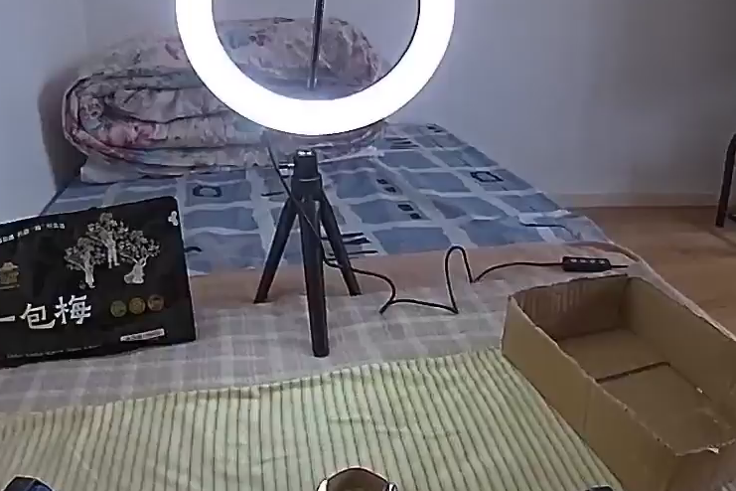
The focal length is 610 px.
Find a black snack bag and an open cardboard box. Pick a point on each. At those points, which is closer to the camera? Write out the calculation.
Black snack bag: pixel (80, 283), depth ≈ 59.6 cm
Open cardboard box: pixel (652, 383), depth ≈ 51.2 cm
Comparison: 51.2 < 59.6
Closer to the camera: open cardboard box
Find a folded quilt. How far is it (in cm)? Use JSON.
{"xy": [145, 104], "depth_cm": 122.5}
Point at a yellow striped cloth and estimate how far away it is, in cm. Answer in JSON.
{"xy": [125, 482], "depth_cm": 44.4}
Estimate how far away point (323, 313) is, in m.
0.62
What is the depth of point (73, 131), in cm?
119.8
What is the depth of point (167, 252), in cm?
61.1
